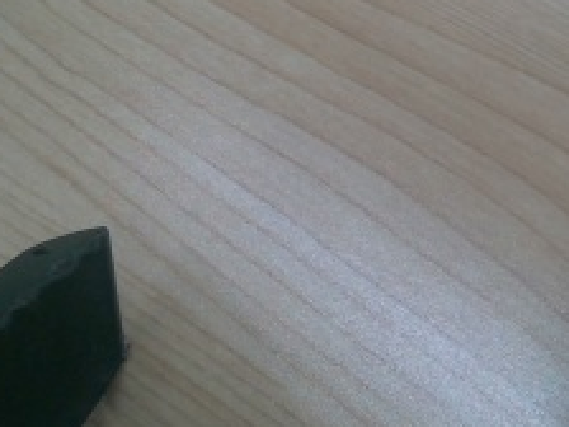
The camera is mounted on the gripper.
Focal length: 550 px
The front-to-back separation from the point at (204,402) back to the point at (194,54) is 3.4 cm.
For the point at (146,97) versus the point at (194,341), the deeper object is the point at (146,97).
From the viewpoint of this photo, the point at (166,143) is 11.9 cm away.
